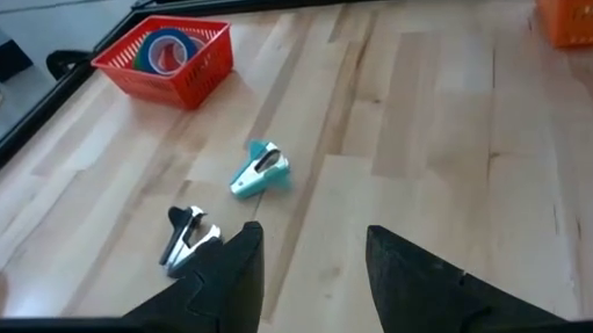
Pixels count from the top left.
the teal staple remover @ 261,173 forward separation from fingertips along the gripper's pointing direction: 205mm
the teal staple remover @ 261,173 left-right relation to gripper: Left
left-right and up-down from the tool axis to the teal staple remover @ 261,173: Left: 28mm, down: 53mm
